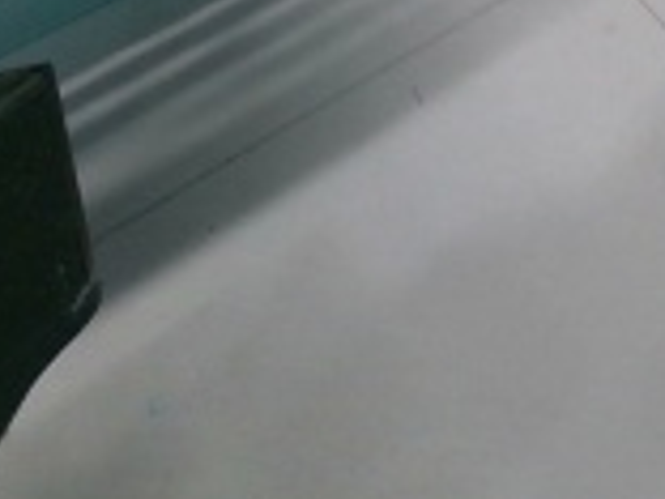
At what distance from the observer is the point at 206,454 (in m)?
0.126

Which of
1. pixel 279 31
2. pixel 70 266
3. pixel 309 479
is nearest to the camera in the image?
pixel 70 266

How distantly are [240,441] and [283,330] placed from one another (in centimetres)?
1.6

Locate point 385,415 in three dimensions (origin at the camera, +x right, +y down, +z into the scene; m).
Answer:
(0.008, 0.022, 0.127)

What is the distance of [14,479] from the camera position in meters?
0.126

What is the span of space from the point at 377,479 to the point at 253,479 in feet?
0.053

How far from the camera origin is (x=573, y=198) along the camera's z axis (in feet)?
0.449

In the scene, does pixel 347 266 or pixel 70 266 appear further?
pixel 347 266

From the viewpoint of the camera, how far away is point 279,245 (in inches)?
5.33

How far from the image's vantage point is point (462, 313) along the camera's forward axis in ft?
0.432

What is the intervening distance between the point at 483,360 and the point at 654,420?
0.083ft

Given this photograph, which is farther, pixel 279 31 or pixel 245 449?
pixel 279 31

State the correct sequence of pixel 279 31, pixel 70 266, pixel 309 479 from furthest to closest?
pixel 279 31 → pixel 309 479 → pixel 70 266

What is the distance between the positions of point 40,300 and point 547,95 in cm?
8.7

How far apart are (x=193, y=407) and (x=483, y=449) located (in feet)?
0.128

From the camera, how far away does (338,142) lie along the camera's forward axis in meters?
0.140

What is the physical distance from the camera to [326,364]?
13.0 centimetres

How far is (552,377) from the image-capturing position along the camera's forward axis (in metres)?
0.129

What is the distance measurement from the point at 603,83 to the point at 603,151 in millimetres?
12

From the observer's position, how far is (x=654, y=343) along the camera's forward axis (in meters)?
0.130

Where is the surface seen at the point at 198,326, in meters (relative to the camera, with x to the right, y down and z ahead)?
(-0.018, 0.010, 0.132)

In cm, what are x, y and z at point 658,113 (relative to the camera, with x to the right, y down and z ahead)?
(5.2, -2.2, 14.1)
